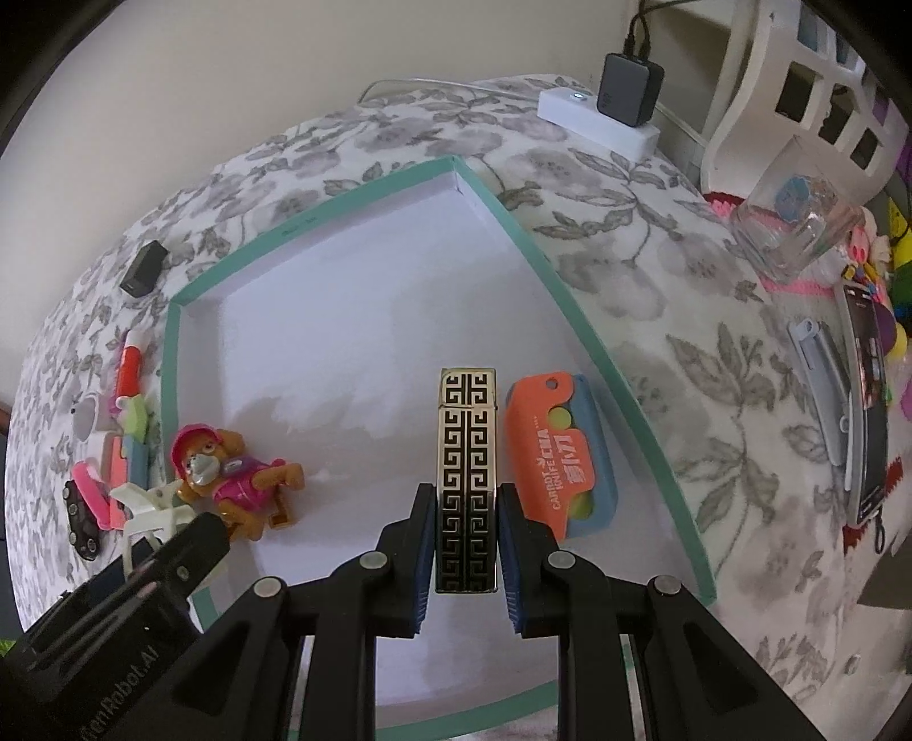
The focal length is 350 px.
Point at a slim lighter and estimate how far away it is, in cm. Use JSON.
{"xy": [466, 473], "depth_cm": 11.9}
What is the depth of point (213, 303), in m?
0.213
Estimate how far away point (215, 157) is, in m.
0.317
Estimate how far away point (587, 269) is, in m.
0.197
